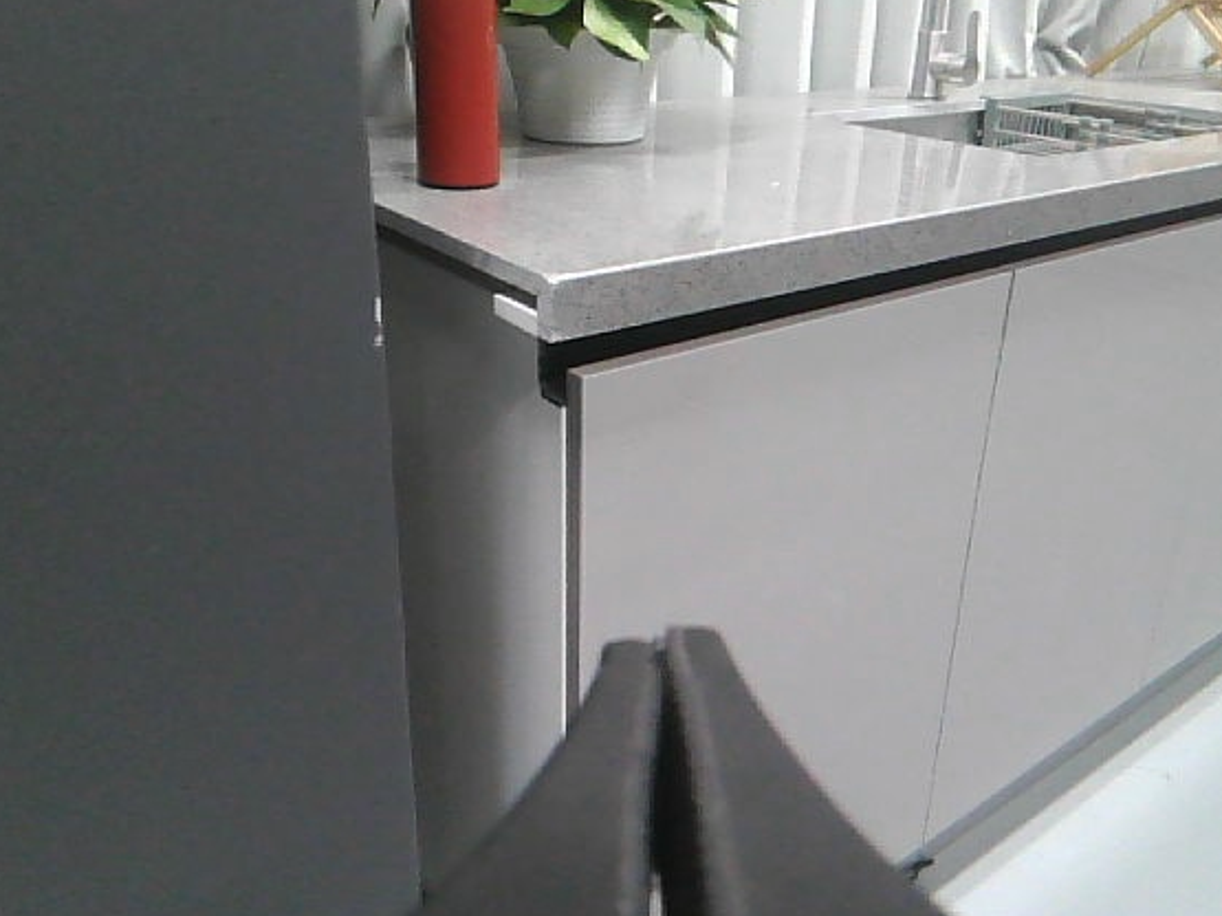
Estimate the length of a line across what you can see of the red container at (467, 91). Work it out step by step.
Actual size ≈ 6.3 cm
Opposite edges: (415, 46), (496, 44)
Apparent size = sqrt((496 - 415)^2 + (46 - 44)^2) = 81 px
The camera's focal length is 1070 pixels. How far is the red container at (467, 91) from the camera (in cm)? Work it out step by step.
Depth = focal length * actual size / apparent size = 1070 * 6.3 / 81 = 83.2 cm
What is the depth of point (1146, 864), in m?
1.422
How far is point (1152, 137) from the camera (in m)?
1.455
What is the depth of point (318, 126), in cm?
47.7
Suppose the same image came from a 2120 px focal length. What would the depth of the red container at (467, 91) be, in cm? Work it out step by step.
Depth = focal length * actual size / apparent size = 2120 * 6.3 / 81 = 164.9 cm
